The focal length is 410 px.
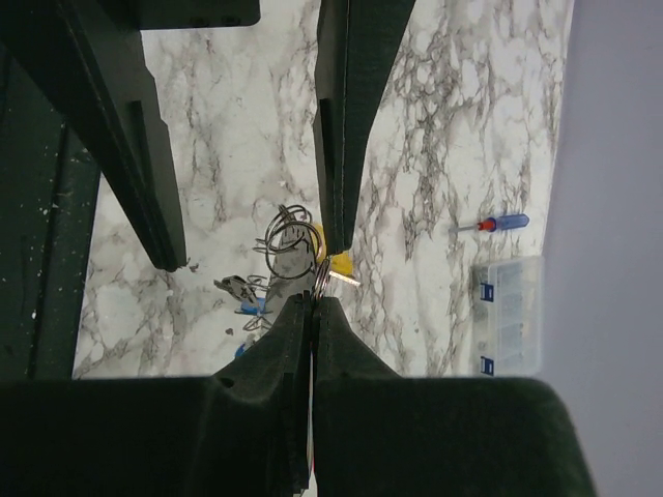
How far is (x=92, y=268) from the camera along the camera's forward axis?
1.188 feet

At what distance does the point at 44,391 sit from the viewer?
1.29 inches

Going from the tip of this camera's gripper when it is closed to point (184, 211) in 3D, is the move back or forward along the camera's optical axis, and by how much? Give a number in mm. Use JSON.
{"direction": "forward", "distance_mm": 250}

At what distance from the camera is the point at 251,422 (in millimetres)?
45

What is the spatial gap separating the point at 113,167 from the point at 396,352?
0.514 meters

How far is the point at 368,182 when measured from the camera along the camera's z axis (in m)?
0.517

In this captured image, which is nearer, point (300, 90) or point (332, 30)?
point (332, 30)

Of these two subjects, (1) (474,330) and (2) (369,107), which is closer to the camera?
(2) (369,107)

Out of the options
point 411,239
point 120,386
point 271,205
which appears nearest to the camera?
point 120,386

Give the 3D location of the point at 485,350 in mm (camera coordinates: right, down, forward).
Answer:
(237, 156, 638)

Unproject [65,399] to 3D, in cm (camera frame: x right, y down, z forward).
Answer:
(-2.1, 1.2, 3.2)

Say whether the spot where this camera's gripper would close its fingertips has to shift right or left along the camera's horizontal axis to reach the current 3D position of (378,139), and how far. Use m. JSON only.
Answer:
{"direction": "right", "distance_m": 0.062}

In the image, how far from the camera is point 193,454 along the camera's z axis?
0.032 metres

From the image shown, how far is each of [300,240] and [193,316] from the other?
294 mm

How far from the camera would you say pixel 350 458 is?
29mm

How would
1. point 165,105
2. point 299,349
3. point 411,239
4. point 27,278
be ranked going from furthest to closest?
point 411,239, point 165,105, point 27,278, point 299,349

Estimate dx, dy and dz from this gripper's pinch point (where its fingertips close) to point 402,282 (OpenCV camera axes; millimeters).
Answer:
(99, 23, 412)

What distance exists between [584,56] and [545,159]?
0.667 feet

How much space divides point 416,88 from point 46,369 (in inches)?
20.75

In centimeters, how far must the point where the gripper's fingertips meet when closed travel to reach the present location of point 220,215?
29.8

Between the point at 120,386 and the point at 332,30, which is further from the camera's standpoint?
the point at 332,30

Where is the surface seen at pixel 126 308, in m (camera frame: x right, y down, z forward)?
(-0.195, 0.053, 0.379)

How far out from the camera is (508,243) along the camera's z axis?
68.4cm

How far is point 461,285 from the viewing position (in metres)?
0.628

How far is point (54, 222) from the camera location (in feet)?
1.137

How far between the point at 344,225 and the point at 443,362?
0.554 m

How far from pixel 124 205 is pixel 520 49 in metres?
0.742
